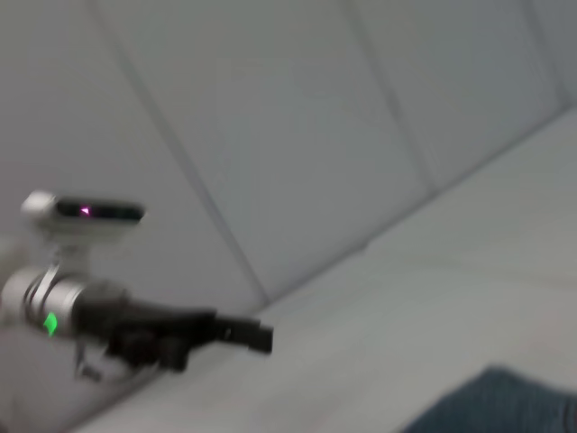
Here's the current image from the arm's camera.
<question>Which one is farther, camera-wise: the pale panelled wall @ (270, 134) or the spot at (71, 52)? Return JSON.</question>
<answer>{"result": "pale panelled wall @ (270, 134)"}</answer>
<question>How far is the spot at (226, 252) away from the pale panelled wall @ (270, 134), in cm? Return JSON.</question>
<answer>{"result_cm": 20.7}</answer>
<question>the spot at (506, 399) or the spot at (226, 252) nearer to camera
Return JSON.</question>
<answer>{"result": "spot at (506, 399)"}</answer>
<question>how far is the spot at (558, 345) from the spot at (71, 52) in real life
Give it in cm. Return JSON.</question>
<answer>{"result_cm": 71.3}</answer>
<question>please estimate depth for the spot at (558, 345)
Give it in cm. Return JSON.</question>
<answer>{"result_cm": 48.4}</answer>
<question>What's the range from the camera to the spot at (274, 237), in cm? Return JSON.</question>
<answer>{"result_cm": 93.3}</answer>
